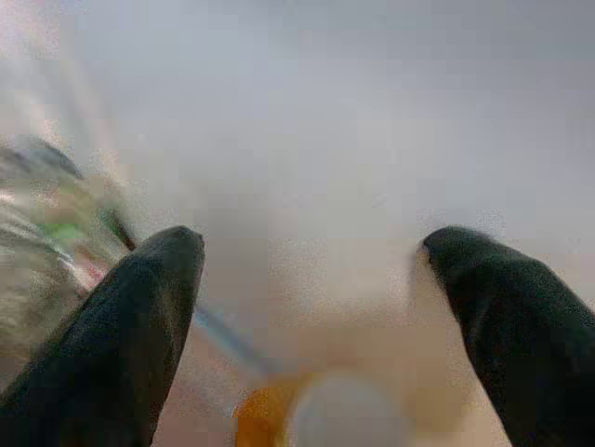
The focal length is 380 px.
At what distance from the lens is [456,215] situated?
0.309 feet

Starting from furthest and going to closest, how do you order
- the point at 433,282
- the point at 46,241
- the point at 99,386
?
the point at 46,241 → the point at 433,282 → the point at 99,386

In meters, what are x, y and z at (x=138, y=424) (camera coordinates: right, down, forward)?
(-0.027, 0.036, 0.066)

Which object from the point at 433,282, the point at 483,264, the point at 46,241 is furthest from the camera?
the point at 46,241

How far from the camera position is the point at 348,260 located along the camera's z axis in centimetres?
12.3

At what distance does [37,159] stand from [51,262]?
0.09 m

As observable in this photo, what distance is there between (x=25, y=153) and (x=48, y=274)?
105 millimetres

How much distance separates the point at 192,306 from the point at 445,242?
0.06 meters

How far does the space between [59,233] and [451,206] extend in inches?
10.74

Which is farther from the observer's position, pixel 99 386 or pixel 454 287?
pixel 454 287

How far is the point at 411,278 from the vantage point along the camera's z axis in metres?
0.11

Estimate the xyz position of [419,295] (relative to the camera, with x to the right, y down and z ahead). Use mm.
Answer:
(36, 22, 110)

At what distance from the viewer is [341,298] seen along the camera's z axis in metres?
0.13

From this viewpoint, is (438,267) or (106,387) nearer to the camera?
(106,387)

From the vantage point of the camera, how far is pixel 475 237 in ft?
0.28

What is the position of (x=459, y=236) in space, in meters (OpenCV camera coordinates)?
(0.039, 0.004, 0.089)

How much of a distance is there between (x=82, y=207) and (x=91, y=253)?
3.5cm

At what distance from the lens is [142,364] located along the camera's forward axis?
6.5 cm

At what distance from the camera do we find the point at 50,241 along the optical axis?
0.27 meters

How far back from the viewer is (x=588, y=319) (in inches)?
2.40

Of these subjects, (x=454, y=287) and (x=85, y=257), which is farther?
(x=85, y=257)

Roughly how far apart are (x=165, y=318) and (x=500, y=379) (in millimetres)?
66

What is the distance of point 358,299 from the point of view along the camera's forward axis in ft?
0.41
